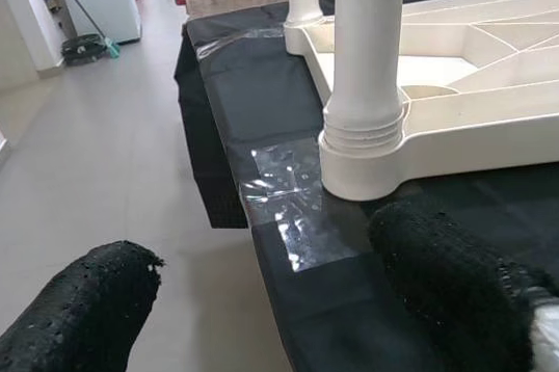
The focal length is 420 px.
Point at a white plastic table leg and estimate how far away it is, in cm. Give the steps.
Location: (305, 4)
Endpoints: (289, 7), (320, 9)
Size in the image = √((320 - 289)² + (9 - 7)²) = 31 px
Actual size ≈ 3.6 cm
Distance = focal length · actual size / size in the image = 420 · 3.6 / 31 = 48.8 cm
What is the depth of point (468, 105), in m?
0.281
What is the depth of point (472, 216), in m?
0.243
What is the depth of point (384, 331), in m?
0.194
